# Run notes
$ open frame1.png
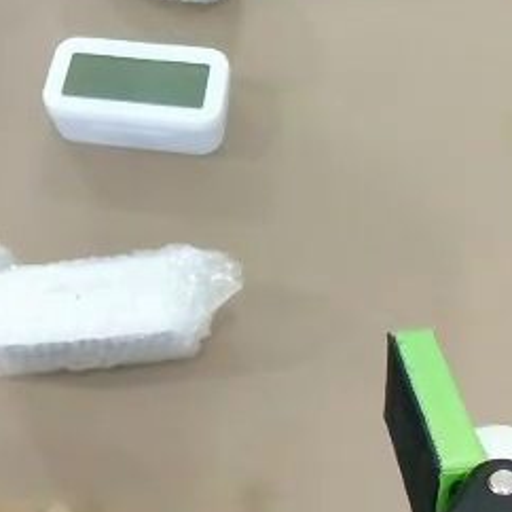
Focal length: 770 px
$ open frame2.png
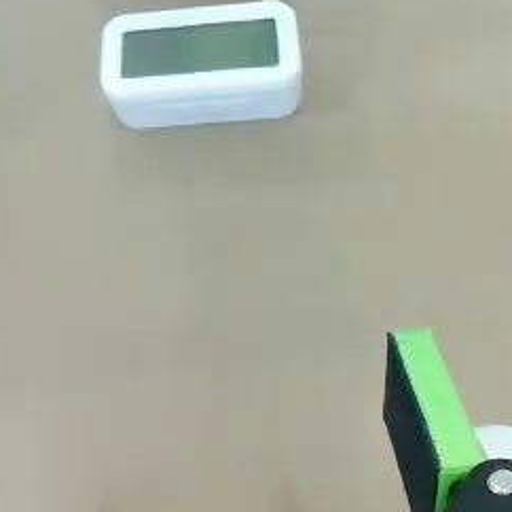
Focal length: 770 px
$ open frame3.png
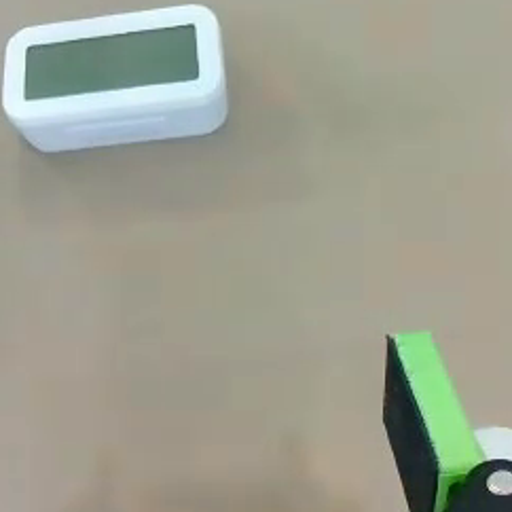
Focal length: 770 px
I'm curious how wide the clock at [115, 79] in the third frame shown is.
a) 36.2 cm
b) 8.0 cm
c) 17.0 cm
b
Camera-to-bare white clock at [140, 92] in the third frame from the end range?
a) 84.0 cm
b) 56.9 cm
b
